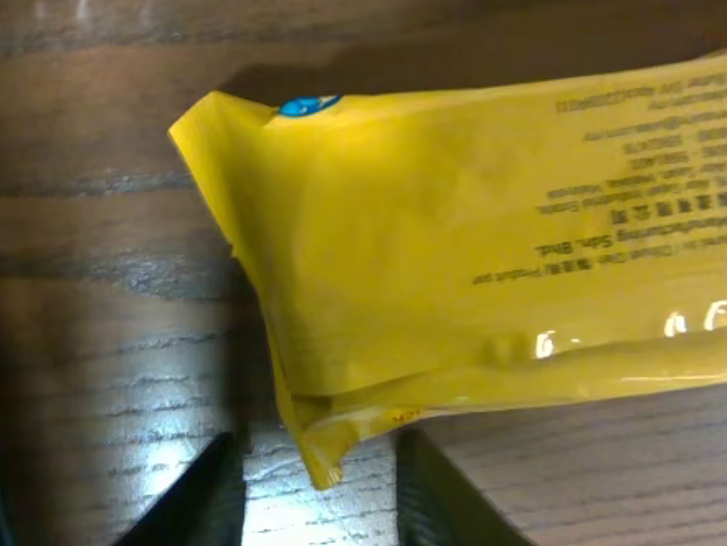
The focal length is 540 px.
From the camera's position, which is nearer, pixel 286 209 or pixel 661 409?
pixel 286 209

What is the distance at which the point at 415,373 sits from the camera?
8.4 centimetres

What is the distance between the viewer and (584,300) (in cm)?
8.2

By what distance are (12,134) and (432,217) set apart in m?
0.075

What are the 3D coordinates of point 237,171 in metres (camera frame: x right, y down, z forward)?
(-0.019, -0.016, 0.081)

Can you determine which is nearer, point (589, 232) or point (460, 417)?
point (589, 232)

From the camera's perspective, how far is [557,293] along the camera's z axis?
8.2cm

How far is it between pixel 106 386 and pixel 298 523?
46 mm

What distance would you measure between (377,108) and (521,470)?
7.4 cm

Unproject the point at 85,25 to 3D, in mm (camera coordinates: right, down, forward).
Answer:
(-48, -43, 89)

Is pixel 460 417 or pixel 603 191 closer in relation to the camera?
pixel 603 191

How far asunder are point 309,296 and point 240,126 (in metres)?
0.028

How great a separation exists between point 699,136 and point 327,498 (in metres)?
0.088

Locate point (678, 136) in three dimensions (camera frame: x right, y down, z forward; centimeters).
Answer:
(4.5, -2.0, 8.2)

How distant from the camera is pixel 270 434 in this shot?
10.2 centimetres

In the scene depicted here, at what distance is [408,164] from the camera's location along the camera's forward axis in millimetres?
81

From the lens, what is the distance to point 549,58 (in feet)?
0.319

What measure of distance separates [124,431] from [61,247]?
37mm

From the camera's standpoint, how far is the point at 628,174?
82mm

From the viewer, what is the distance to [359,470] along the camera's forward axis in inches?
4.10

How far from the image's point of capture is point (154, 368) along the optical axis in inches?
3.86
